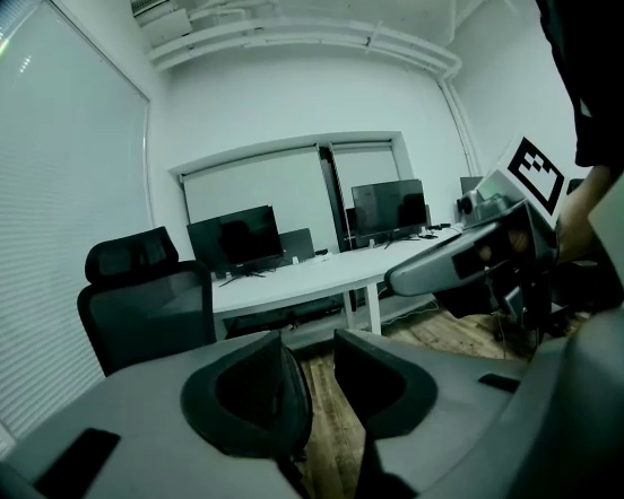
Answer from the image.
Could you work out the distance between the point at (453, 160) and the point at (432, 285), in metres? Around 2.443 metres, point to point.
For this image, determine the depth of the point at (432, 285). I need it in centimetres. I'd estimate 12.1 centimetres.
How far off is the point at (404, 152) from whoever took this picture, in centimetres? Close to 151.2 centimetres.
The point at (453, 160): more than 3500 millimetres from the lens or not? Nope.
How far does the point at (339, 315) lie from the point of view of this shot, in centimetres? It's about 176.1 centimetres away.
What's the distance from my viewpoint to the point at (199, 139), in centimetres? I'd estimate 116.4 centimetres.
